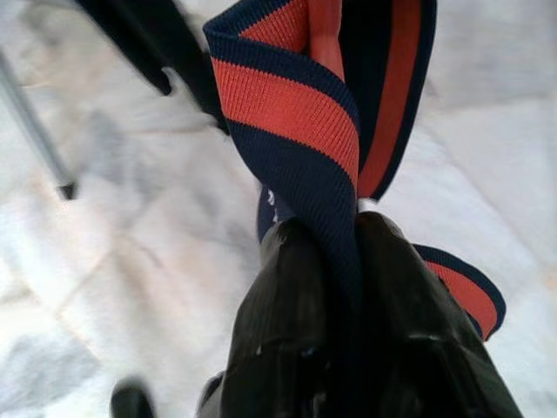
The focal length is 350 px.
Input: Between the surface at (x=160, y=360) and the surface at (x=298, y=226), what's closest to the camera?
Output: The surface at (x=298, y=226)
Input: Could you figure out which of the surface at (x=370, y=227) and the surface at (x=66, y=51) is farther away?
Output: The surface at (x=66, y=51)
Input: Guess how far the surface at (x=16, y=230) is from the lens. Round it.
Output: 72 cm
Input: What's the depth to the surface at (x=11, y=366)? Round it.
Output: 65 cm
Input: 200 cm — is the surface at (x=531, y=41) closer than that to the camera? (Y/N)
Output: Y
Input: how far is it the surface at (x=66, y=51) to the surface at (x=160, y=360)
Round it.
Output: 73 cm
